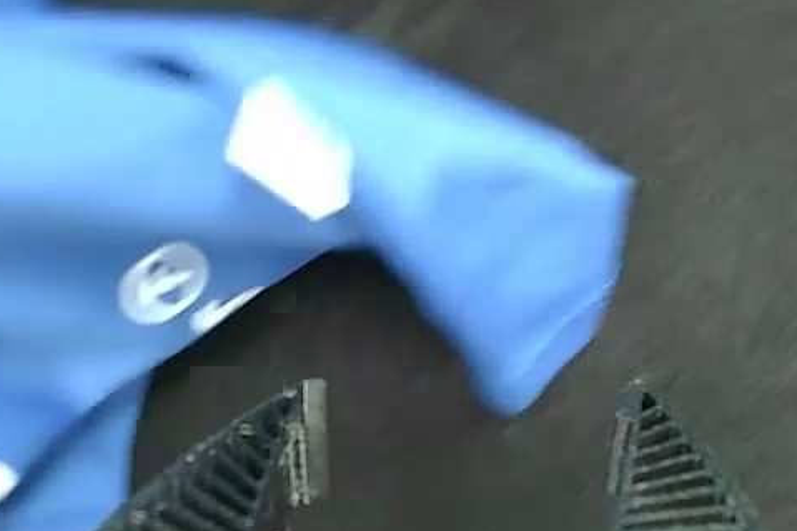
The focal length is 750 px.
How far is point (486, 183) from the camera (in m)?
0.153
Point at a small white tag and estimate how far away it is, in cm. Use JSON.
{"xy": [278, 142], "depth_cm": 14.5}
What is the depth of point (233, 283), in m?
0.155
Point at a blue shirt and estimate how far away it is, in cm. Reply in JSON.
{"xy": [97, 178], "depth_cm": 14.0}
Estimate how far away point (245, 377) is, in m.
0.157
